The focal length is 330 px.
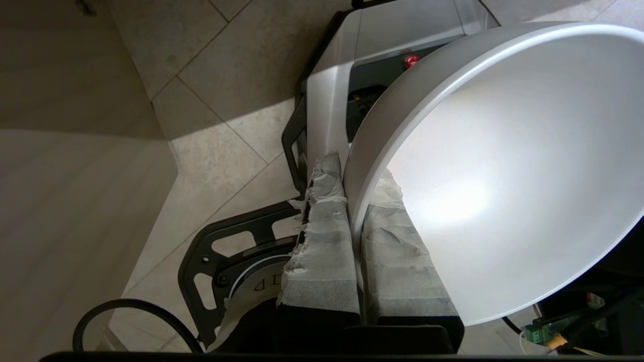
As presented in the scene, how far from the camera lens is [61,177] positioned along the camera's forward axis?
41.4cm

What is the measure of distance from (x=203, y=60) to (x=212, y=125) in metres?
0.168

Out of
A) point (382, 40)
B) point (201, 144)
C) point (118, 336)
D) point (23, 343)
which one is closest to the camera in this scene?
point (23, 343)

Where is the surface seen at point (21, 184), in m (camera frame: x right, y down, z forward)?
(-0.326, -0.001, 0.352)

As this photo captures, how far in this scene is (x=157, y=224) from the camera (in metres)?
0.967

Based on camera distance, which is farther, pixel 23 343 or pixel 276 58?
pixel 276 58

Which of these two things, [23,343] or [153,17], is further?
[153,17]

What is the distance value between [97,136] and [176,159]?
0.385 m

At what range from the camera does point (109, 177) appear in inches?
20.67

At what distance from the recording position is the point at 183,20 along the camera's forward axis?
76.6 centimetres

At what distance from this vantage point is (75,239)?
0.413m

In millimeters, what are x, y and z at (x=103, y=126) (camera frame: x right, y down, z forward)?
(-365, -99, 543)

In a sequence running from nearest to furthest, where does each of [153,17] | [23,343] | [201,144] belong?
[23,343] < [153,17] < [201,144]

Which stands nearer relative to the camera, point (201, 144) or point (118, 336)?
point (201, 144)

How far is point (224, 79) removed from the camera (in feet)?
2.752

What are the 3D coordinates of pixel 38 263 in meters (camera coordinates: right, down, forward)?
(-0.305, 0.085, 0.349)

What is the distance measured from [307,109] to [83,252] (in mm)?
457

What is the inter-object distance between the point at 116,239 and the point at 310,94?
0.433 meters

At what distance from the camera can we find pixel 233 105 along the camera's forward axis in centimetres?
87.1

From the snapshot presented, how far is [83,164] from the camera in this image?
463 mm

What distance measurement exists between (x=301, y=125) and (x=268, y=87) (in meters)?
0.238

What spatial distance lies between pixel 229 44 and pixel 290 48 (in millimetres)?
152

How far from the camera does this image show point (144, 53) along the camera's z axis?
77.8cm
